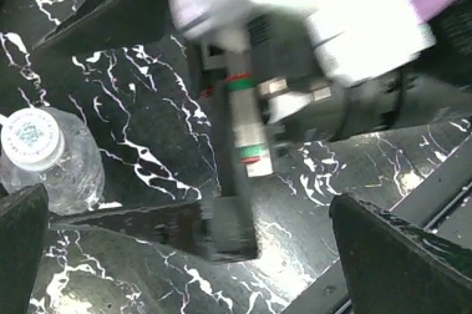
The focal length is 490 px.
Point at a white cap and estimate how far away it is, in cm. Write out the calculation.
Position in the image: (31, 137)
Edges: (9, 117), (55, 162)
Apparent span = √((55 − 9)² + (162 − 117)²) = 64 px
Physical span ≈ 3.5 cm
Distance = focal length × physical span / apparent span = 490 × 3.5 / 64 = 26.8 cm
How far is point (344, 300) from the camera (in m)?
0.472
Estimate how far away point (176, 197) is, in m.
0.466
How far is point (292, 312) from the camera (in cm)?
46.2
